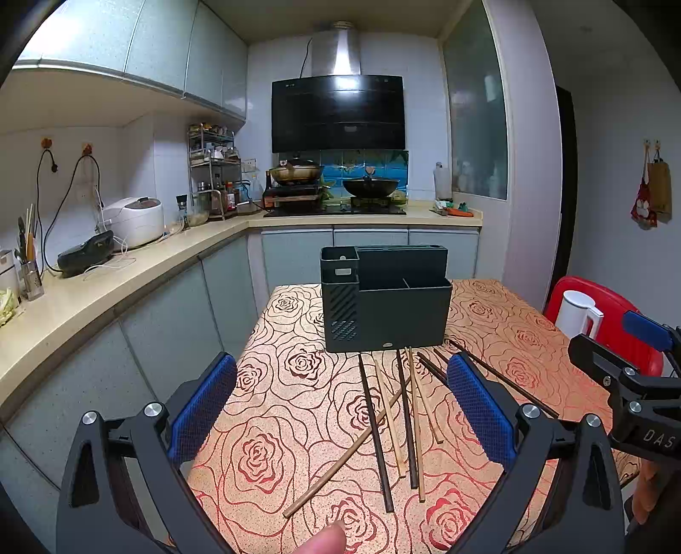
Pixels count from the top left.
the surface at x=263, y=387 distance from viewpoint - 35 cm
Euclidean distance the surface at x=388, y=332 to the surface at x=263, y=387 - 22 cm
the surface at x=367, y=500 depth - 19 cm
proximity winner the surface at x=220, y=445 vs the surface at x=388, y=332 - The surface at x=220, y=445
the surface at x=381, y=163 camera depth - 160 cm
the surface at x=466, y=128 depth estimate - 120 cm
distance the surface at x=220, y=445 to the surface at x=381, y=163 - 173 cm
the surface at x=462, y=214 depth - 124 cm
